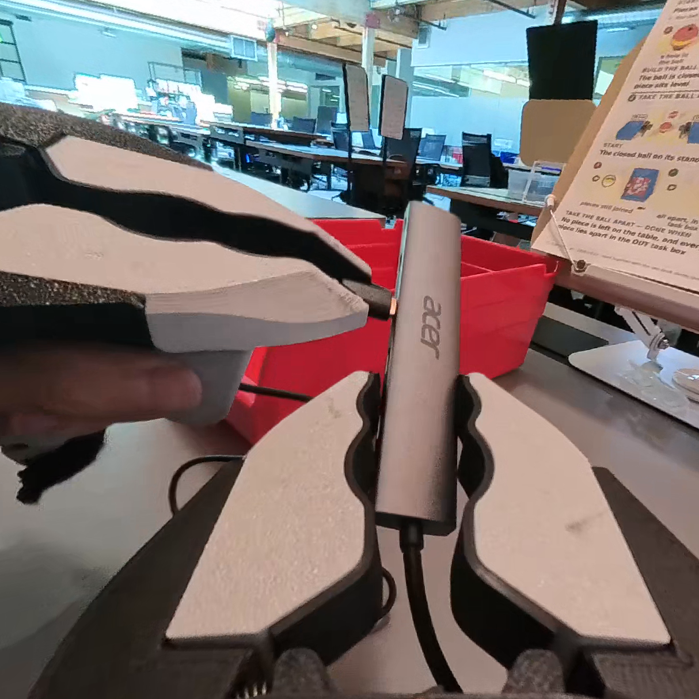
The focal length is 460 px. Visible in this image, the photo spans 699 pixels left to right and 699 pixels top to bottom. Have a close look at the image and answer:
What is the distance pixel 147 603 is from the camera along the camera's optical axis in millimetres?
68

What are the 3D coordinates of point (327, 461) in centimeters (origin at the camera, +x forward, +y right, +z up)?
(9.3, -0.4, -2.4)

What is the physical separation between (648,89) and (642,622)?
463mm

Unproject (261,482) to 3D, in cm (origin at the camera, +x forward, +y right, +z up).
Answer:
(8.9, -1.6, -2.6)

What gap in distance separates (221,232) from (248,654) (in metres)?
0.112

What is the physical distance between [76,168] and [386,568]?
18.7 cm

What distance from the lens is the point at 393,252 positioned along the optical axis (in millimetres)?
537

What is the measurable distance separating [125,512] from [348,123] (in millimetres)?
2963

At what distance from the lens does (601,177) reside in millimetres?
386

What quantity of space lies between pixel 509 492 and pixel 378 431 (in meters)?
0.048

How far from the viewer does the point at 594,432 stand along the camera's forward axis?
1.073ft

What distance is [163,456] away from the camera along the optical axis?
0.288 metres

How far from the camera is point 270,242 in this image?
0.468ft

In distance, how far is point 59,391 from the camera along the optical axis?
126 millimetres

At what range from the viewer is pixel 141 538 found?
0.228 meters

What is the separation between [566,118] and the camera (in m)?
1.800

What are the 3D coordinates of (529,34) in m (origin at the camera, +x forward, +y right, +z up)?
(1.797, 0.684, 1.137)
